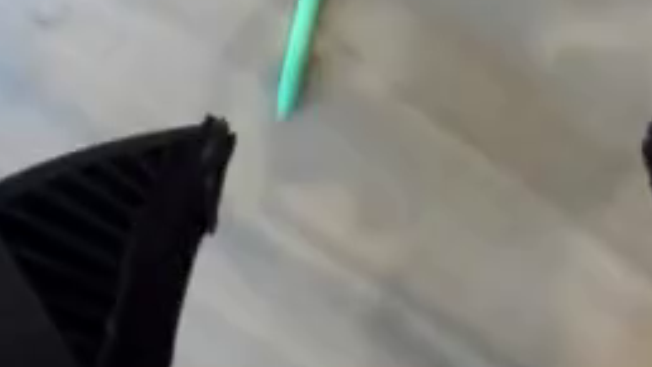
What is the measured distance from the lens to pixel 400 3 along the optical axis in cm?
45.1

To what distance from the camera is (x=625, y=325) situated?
0.495m

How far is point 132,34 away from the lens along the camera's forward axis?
454 millimetres

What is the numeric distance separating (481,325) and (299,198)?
118 millimetres

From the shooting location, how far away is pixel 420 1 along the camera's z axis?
17.75 inches

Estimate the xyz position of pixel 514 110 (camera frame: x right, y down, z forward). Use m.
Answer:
(0.096, -0.037, 0.465)

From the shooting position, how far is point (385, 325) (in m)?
0.494

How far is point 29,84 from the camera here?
0.460 meters

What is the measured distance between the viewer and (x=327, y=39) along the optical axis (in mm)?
455

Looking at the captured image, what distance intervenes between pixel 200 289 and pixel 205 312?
13 mm

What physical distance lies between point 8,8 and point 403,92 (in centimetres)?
19.2

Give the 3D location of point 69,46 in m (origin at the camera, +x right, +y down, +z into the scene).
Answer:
(-0.122, -0.066, 0.456)

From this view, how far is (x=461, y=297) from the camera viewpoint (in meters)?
0.490

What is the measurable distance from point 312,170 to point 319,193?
12 mm

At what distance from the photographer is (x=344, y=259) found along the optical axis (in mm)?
484

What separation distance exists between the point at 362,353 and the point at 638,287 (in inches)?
5.93

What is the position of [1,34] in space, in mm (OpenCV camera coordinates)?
(-153, -72, 454)

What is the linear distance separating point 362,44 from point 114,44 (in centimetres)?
11.9
